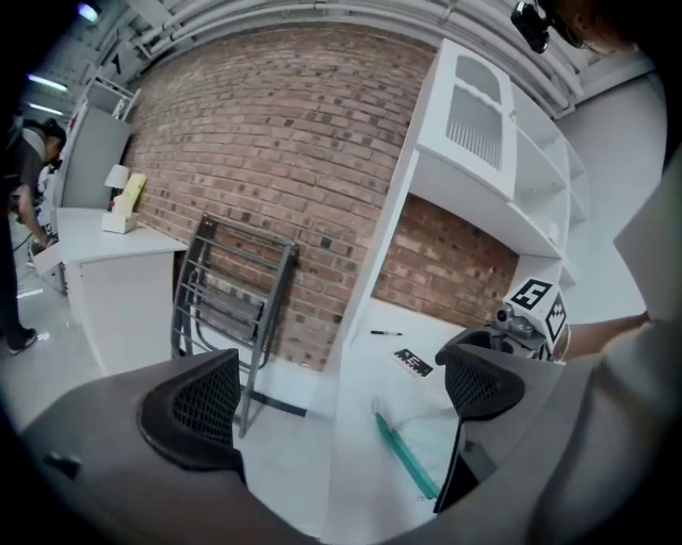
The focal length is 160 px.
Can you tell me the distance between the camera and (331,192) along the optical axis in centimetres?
61.4

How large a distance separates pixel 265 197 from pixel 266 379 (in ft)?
3.054

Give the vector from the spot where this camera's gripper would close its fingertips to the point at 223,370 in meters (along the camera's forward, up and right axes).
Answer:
(-0.034, -0.007, -0.083)

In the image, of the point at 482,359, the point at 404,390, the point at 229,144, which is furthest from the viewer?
the point at 229,144

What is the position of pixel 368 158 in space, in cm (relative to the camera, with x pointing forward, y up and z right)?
(58.7, 47.7, 9.2)

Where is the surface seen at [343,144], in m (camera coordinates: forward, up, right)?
(0.576, 0.542, -0.010)

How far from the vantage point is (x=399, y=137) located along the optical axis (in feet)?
1.858

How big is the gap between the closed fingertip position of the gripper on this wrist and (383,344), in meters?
0.390

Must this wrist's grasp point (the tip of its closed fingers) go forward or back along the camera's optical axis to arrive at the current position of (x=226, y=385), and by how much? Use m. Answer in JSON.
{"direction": "back", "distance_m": 0.033}

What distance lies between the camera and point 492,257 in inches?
25.41

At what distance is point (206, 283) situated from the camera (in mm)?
663

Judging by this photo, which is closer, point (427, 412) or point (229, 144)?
point (427, 412)

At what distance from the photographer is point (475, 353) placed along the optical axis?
7.5 cm

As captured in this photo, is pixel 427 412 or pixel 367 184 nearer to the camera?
pixel 427 412

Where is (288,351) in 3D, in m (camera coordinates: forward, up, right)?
(0.738, -0.399, -0.289)

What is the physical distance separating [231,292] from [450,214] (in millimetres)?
1066

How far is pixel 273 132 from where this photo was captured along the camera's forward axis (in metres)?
0.564

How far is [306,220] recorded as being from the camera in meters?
0.635

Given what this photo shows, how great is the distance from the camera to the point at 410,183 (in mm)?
481

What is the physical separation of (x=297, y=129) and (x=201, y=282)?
85.3 centimetres

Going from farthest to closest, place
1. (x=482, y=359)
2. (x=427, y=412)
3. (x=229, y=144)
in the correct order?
(x=229, y=144) > (x=427, y=412) > (x=482, y=359)

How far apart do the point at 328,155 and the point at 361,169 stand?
0.497ft

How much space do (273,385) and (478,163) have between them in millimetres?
1257

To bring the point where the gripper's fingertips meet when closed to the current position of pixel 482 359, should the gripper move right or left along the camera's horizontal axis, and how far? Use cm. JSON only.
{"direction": "right", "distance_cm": 6.7}

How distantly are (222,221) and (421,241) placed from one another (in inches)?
35.23

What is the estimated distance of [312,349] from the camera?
28.85 inches
